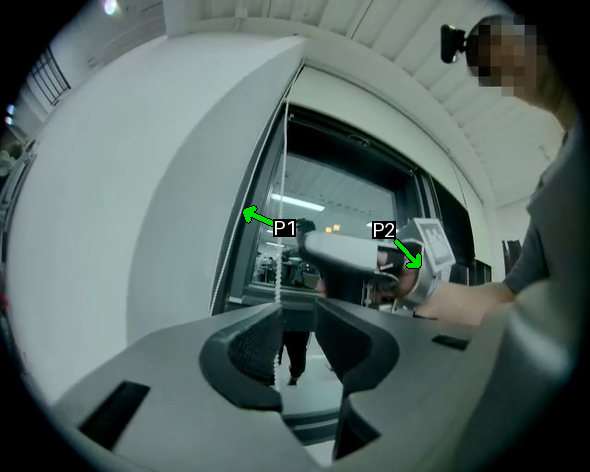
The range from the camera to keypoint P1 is 35.2 cm.
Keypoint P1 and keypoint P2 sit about 36.6 cm from each other.
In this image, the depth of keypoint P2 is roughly 12.0 cm.
